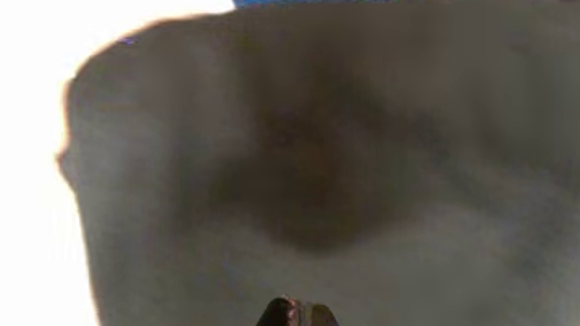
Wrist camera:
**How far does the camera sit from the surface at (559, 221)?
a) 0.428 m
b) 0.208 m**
b

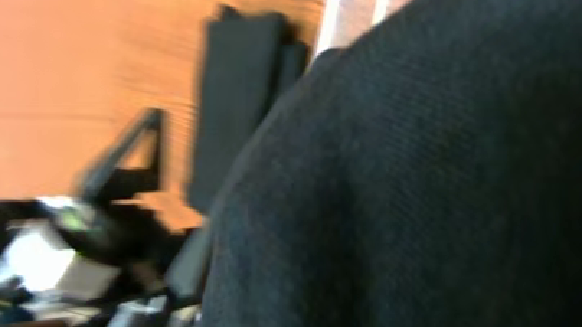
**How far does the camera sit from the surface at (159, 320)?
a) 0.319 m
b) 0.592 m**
a

